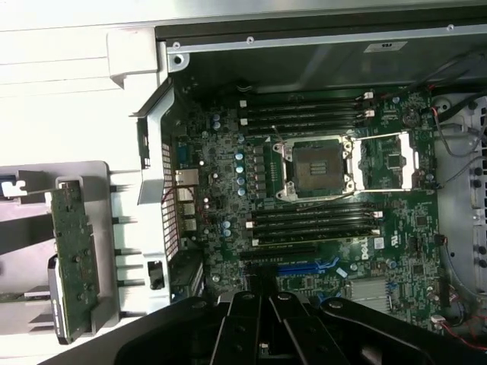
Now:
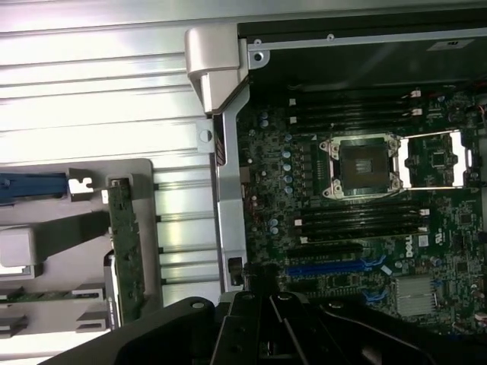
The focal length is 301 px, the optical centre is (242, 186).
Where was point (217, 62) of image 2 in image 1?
[136, 66]
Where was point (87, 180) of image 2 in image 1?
[21, 183]
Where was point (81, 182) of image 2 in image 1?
[14, 184]
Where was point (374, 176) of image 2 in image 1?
[328, 177]
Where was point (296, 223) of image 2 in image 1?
[247, 225]
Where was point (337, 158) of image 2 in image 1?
[291, 160]
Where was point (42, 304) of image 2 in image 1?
out of view
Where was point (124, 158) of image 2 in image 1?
[80, 160]
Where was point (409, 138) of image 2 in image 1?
[361, 140]
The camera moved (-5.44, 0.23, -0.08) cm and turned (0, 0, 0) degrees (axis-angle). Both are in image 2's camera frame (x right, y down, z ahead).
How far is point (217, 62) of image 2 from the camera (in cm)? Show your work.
In image 1: (136, 66)
Lens distortion: small
With the camera's turn undone = (136, 66) rotated by (0, 0, 0) degrees = (136, 66)
Disparity in x = 136 - 217 = -81 px
Pixels from centre = 136 - 242 = -106 px
Depth = (focal length · move right - pixels from centre · move ahead) / disparity = (301 · (-5.44) - (-106) · (-0.08)) / (-81) = (-1637.44 - 8.48) / (-81) = -1645.92 / (-81) = 20.3 cm
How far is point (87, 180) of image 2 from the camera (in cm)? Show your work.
In image 1: (21, 183)
Lens distortion: small
With the camera's turn undone = (21, 183) rotated by (0, 0, 0) degrees = (21, 183)
Disparity in x = 21 - 87 = -66 px
Pixels from centre = 21 - 242 = -221 px
Depth = (focal length · move right - pixels from centre · move ahead) / disparity = (301 · (-5.44) - (-221) · (-0.08)) / (-66) = (-1637.44 - 17.68) / (-66) = -1655.12 / (-66) = 25.1 cm
